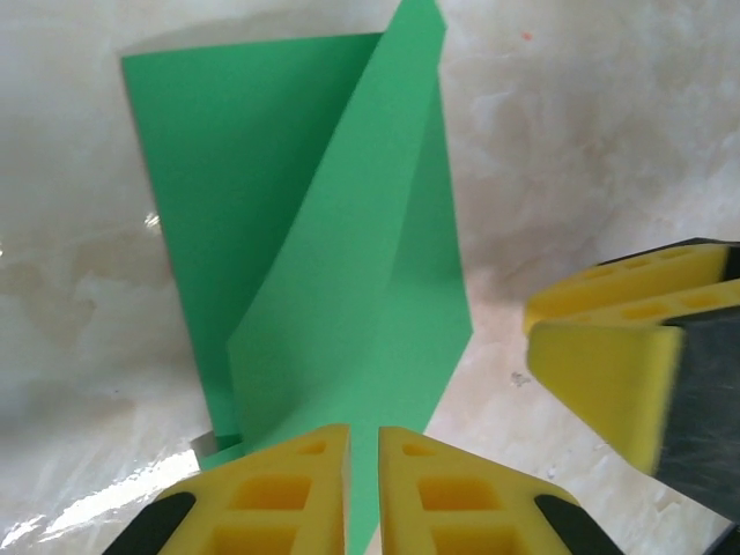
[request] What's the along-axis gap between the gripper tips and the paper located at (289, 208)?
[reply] It's 5.4 cm.
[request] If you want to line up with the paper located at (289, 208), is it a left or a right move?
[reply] Easy: left.
